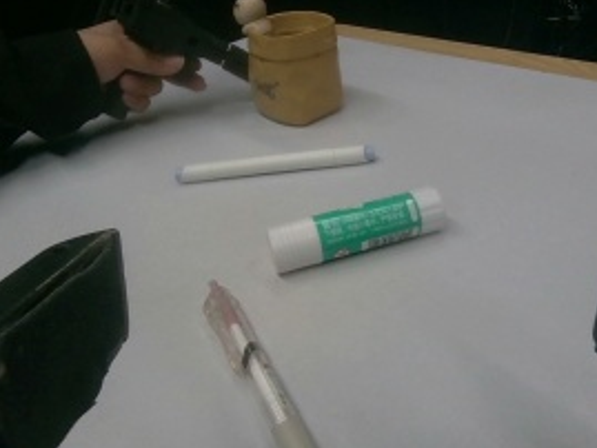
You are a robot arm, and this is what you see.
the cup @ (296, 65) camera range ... 383 mm
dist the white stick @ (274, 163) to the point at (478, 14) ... 1407 mm
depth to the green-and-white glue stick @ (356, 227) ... 252 mm
